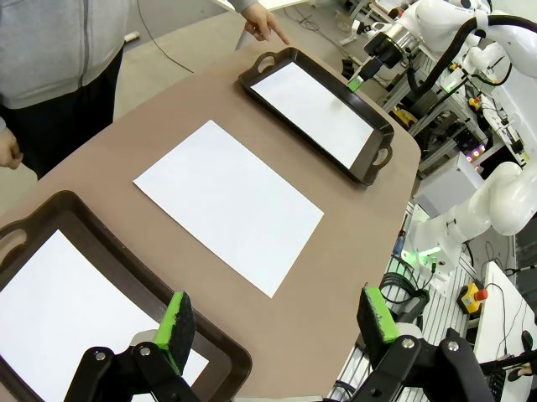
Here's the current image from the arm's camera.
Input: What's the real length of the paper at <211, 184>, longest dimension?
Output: 0.296m
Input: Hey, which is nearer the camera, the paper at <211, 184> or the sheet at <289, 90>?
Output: the paper
